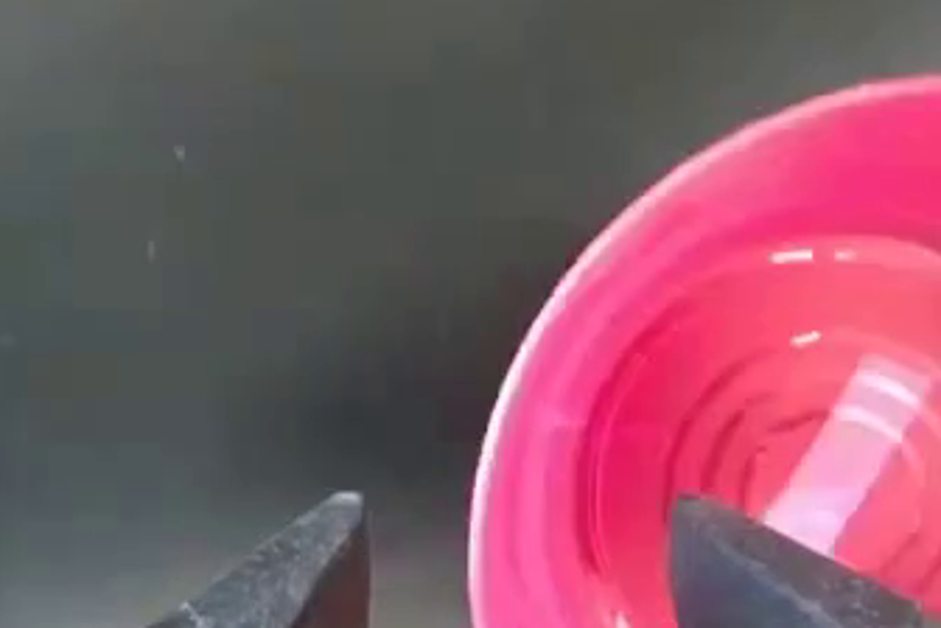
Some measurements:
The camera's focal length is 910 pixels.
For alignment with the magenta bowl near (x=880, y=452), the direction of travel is right.
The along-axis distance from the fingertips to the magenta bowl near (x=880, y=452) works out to 4.2 cm.
